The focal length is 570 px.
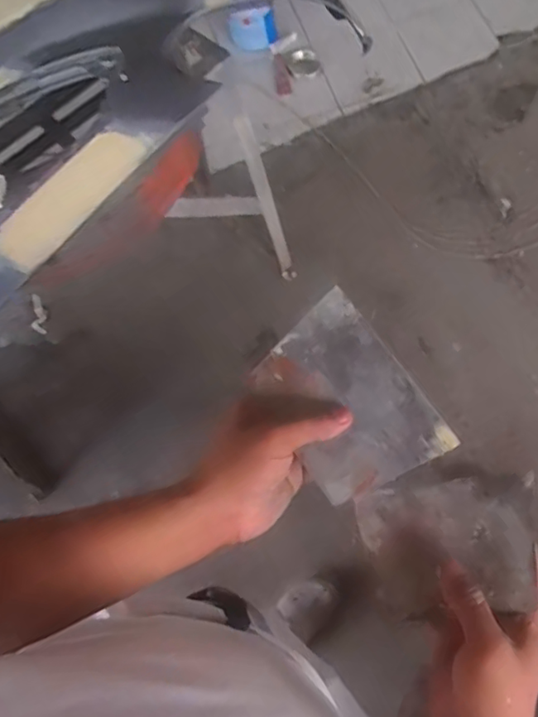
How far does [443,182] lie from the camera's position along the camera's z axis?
6.176 ft

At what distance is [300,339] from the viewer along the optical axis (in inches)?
16.87

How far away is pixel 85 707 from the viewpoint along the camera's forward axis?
26.9cm

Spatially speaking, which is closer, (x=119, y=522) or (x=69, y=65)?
(x=119, y=522)

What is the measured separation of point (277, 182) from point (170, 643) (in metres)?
1.883

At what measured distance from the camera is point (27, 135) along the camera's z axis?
1.205 metres

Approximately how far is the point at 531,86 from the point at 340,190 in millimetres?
837

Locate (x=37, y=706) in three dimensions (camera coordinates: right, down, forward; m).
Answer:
(-0.101, 0.155, 0.256)

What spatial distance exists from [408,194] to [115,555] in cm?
175.9

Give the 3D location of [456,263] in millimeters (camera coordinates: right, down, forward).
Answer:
(583, -289, 1730)

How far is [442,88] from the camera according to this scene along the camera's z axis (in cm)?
208.7

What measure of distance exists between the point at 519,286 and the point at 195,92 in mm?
1157

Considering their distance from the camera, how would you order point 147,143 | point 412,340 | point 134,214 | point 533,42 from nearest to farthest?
point 147,143
point 134,214
point 412,340
point 533,42

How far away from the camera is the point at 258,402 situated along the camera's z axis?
42.0cm

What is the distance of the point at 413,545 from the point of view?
1.230 feet

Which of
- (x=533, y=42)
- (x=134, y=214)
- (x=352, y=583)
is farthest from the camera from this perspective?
(x=533, y=42)

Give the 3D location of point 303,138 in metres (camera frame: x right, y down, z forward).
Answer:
(0.135, -0.773, 2.105)

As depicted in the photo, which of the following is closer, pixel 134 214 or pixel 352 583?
pixel 134 214

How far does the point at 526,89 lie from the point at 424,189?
0.635 meters

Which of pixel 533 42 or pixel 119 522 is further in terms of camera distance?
pixel 533 42

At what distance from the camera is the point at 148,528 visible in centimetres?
38.1

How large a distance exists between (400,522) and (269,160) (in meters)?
1.900
